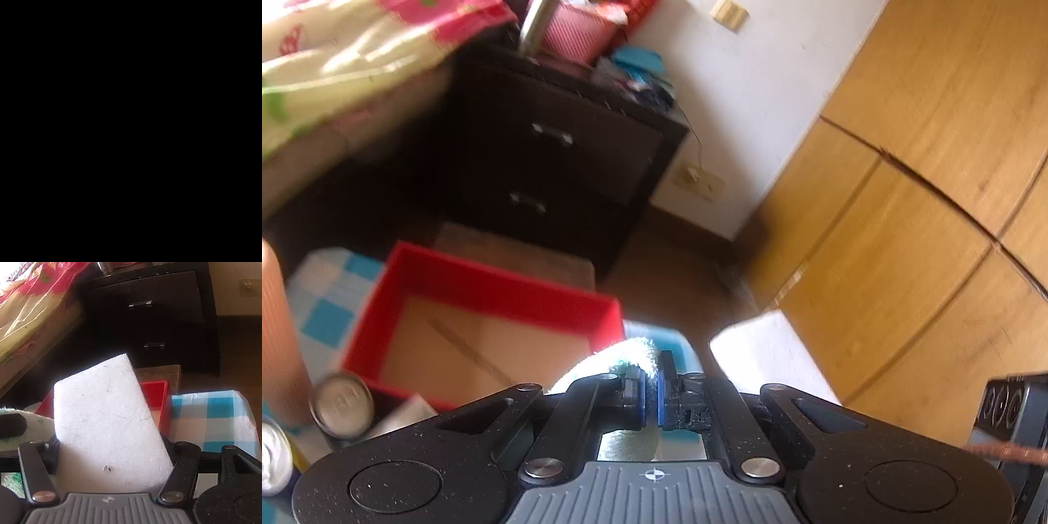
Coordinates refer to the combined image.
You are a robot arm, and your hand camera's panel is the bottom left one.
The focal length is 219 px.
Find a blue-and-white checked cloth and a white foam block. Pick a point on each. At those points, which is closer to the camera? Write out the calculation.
Blue-and-white checked cloth: at (212, 415), depth: about 38.2 cm
White foam block: at (106, 427), depth: about 10.7 cm
Depths: 10.7 < 38.2
Closer to the camera: white foam block
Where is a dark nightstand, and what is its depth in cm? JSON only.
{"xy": [165, 310], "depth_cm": 75.4}
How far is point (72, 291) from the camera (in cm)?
84.3
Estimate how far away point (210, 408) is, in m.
0.396
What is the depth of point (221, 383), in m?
0.805
